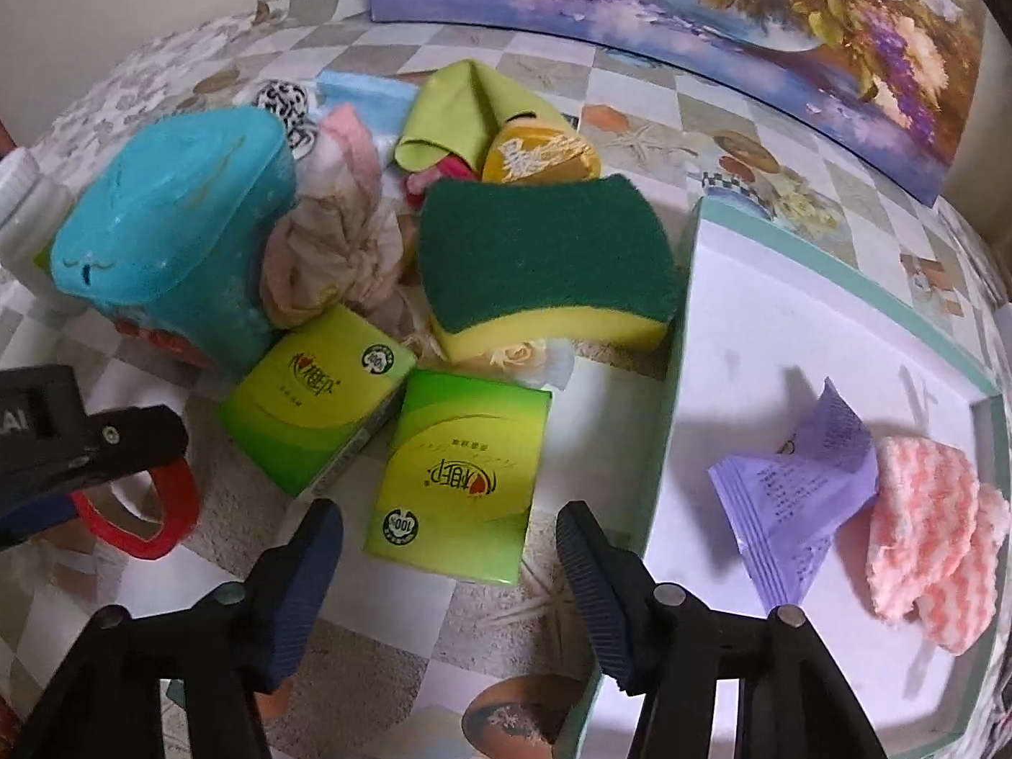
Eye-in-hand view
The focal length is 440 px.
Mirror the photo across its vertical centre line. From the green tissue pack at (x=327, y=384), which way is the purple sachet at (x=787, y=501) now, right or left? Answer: Left.
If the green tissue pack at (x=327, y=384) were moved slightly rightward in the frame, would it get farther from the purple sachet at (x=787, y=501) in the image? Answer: No.
